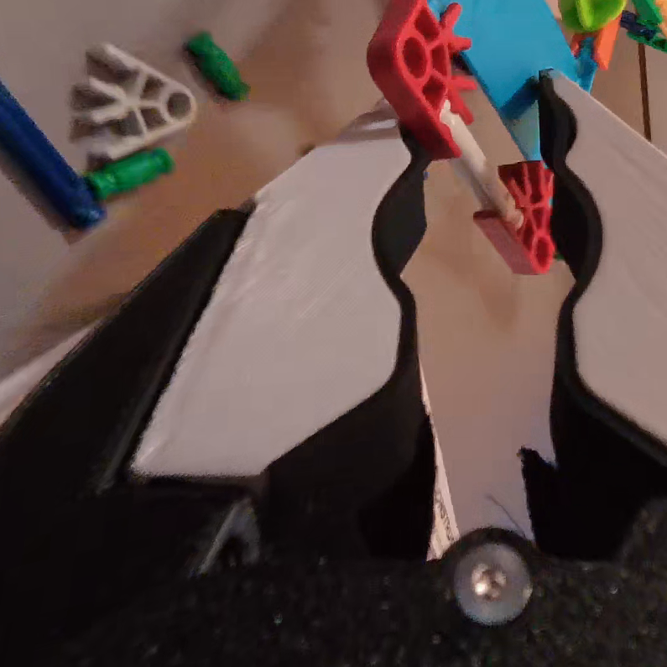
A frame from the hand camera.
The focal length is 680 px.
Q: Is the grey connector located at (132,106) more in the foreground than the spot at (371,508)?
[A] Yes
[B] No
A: [A]
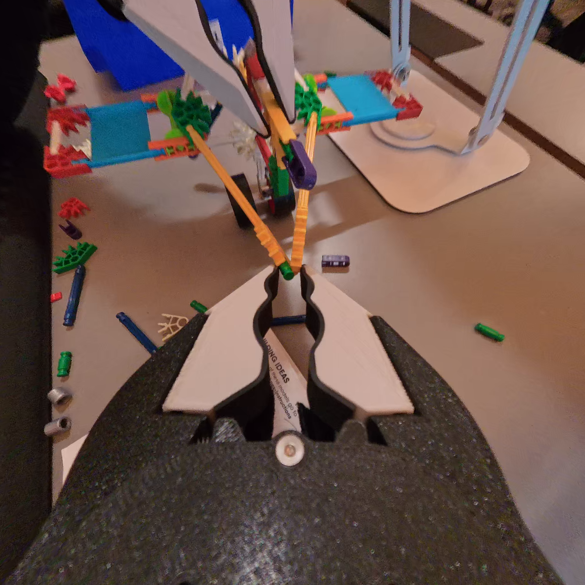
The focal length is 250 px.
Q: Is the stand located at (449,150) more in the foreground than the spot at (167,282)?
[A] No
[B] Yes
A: [A]
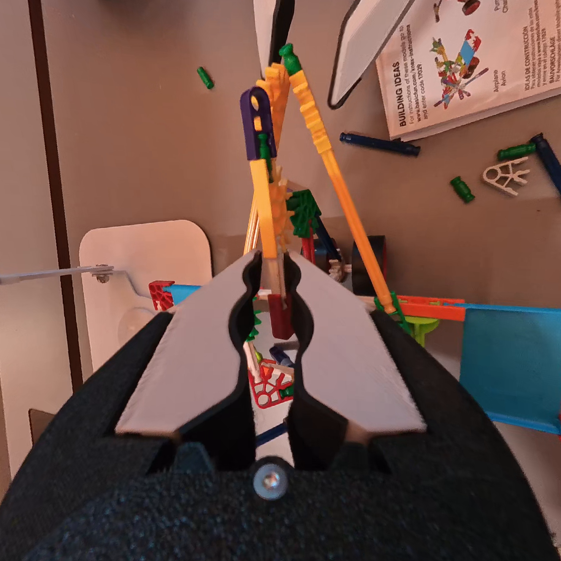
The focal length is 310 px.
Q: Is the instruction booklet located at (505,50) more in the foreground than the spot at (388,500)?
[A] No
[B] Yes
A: [A]
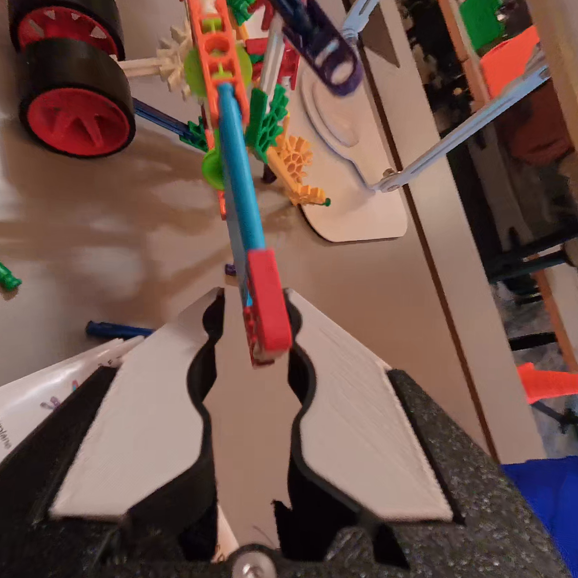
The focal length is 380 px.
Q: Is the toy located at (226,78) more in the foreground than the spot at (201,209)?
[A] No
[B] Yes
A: [B]
